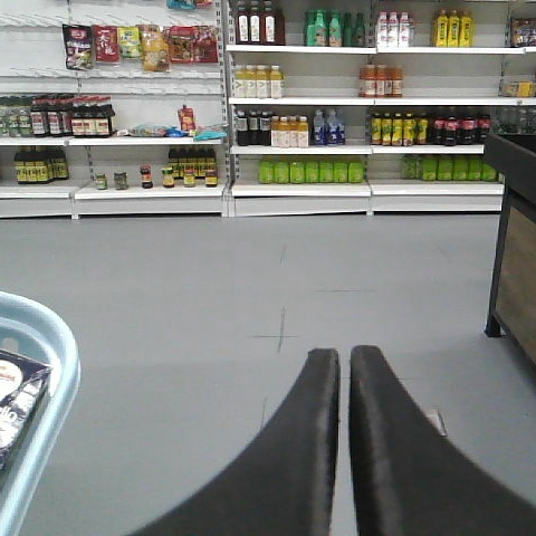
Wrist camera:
find the forward offset of the light blue slotted basket at (20, 318) from the fingertips along the tool axis
Measure in mm. Digits only.
Answer: 194
With respect to the gripper, is the light blue slotted basket at (20, 318) located on the left or on the right?
Answer: left
